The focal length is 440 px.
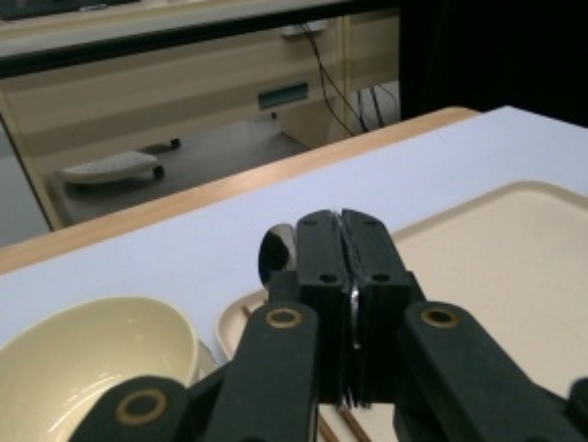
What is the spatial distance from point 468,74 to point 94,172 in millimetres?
1414

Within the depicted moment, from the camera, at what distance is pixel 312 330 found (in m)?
0.068

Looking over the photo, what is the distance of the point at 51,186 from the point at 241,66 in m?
0.747

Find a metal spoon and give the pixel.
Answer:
[273, 253]

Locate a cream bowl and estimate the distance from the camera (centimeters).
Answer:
[68, 369], 26.9 centimeters

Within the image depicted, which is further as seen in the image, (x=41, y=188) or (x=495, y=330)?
(x=41, y=188)

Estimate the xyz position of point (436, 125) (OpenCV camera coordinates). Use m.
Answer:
(0.227, -0.152, 0.702)

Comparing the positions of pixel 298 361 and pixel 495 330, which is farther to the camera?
pixel 495 330

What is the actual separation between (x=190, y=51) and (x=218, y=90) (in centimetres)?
15.7

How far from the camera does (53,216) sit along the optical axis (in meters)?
1.360

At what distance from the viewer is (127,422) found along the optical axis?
5.3cm

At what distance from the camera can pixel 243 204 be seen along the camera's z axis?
496 millimetres

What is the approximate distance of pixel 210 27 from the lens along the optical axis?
1130mm

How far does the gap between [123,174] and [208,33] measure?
2.766 feet

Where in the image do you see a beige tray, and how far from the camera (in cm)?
(532, 273), 36.0 cm

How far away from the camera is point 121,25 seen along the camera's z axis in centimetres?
117.3

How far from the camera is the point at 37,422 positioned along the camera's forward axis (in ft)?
0.821

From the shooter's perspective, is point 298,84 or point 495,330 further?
point 298,84

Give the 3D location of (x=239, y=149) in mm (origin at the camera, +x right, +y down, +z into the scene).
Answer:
(-257, -333, 2060)

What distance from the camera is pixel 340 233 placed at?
0.105 meters
